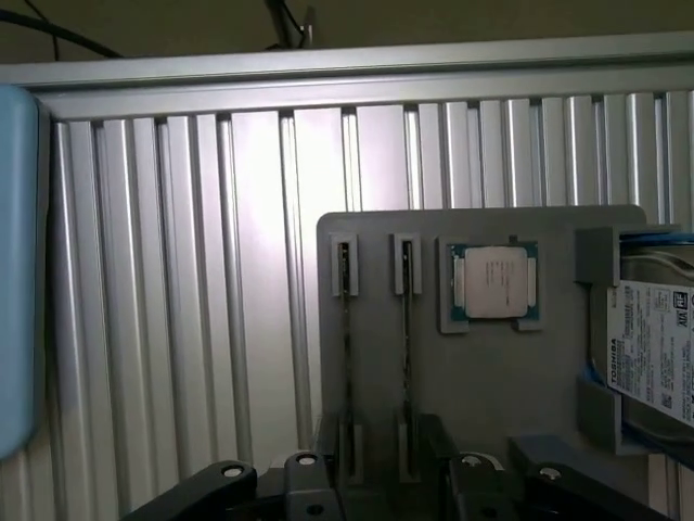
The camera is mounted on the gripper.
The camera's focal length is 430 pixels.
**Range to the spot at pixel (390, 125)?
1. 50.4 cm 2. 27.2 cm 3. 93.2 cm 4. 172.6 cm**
2.

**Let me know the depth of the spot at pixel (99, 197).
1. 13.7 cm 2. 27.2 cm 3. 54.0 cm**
2.

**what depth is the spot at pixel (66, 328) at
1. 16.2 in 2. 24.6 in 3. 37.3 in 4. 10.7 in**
4.

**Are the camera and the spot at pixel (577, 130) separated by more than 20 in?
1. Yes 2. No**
2.

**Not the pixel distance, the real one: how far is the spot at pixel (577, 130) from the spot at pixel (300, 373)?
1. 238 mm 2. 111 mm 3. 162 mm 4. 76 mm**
1.

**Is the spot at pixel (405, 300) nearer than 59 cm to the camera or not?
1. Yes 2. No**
1.

